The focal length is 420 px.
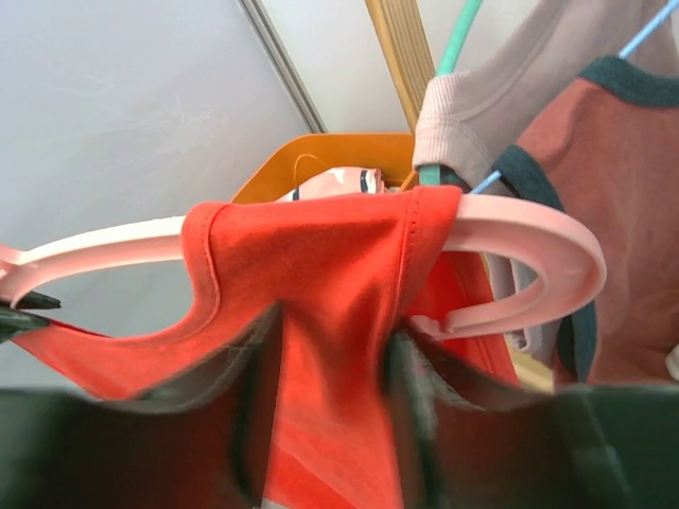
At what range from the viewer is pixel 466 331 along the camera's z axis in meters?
0.156

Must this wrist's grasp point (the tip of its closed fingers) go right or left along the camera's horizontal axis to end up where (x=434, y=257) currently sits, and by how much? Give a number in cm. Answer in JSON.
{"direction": "right", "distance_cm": 2.7}

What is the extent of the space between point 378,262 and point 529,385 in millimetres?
458

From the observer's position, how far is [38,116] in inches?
25.69

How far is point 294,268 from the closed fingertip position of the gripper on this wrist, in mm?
31

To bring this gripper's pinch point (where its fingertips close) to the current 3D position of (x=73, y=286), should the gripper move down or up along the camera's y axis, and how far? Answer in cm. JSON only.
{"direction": "down", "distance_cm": 3.6}

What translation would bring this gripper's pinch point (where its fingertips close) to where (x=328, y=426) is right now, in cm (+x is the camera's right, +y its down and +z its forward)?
(-0.2, 5.4, 3.2)

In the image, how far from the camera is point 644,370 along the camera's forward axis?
14.99 inches

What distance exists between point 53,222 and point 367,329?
762 mm

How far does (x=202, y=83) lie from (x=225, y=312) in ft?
2.598

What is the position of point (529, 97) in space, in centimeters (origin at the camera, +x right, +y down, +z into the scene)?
(11.6, -9.6, 24.8)

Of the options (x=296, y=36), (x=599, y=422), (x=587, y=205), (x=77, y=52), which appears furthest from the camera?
(x=296, y=36)

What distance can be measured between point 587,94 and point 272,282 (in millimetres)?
186

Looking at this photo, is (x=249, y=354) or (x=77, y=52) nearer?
(x=249, y=354)

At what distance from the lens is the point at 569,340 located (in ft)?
1.143

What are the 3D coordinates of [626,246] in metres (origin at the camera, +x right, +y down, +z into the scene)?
(0.194, -0.006, 0.276)

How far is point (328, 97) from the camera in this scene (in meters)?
0.926

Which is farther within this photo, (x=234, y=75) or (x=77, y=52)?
(x=234, y=75)

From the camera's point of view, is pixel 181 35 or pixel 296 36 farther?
pixel 296 36

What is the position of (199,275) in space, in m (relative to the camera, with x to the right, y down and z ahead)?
(-0.045, 0.006, 0.134)

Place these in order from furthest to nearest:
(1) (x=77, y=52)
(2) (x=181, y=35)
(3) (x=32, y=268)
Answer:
(2) (x=181, y=35) → (1) (x=77, y=52) → (3) (x=32, y=268)

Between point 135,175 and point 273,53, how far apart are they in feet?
1.279

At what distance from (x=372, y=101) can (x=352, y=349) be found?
0.796 meters

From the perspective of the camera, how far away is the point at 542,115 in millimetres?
220

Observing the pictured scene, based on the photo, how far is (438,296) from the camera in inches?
5.81

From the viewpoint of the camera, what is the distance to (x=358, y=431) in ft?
0.560

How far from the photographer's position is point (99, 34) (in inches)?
26.84
